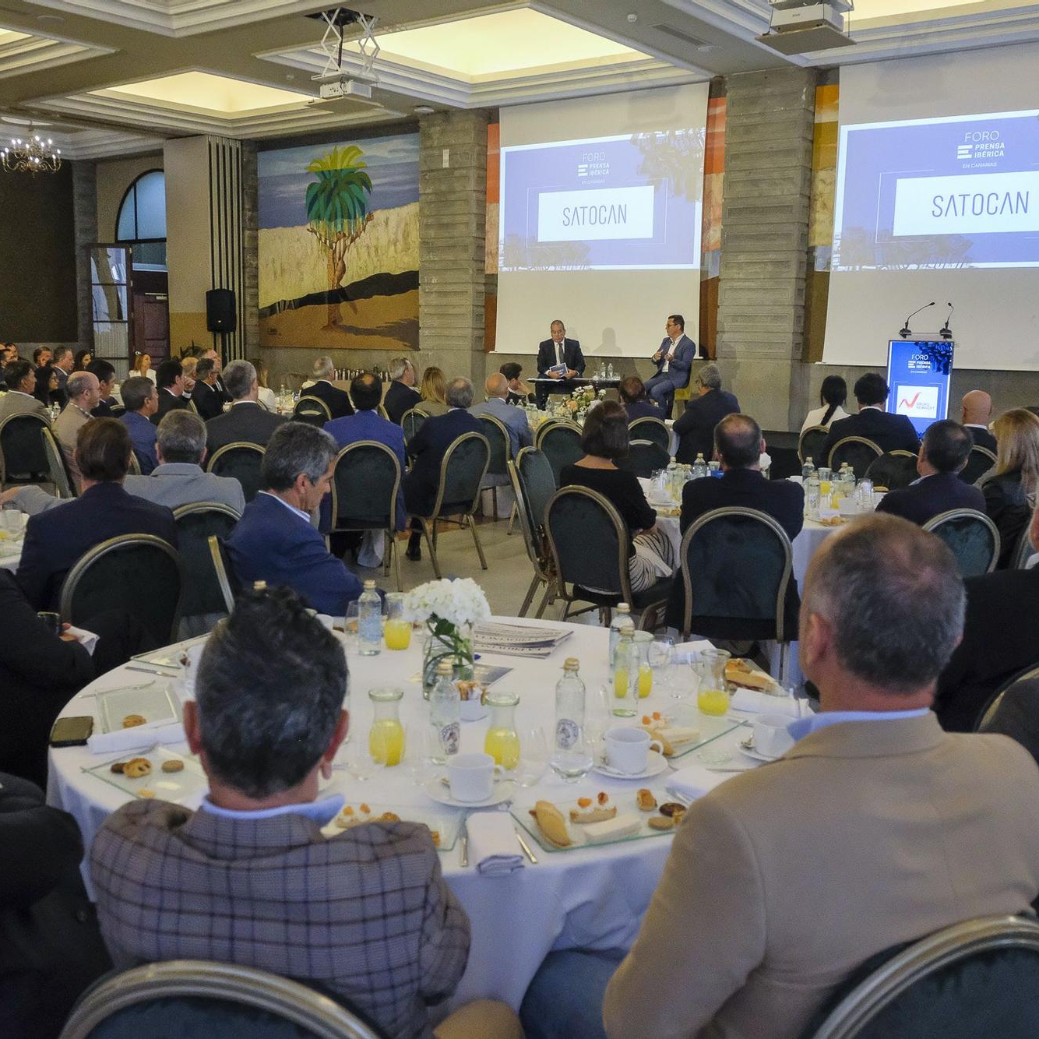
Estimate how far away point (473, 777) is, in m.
2.10
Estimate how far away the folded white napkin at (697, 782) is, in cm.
220.9
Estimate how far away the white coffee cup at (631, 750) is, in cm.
225.4
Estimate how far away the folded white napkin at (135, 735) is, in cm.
237.1
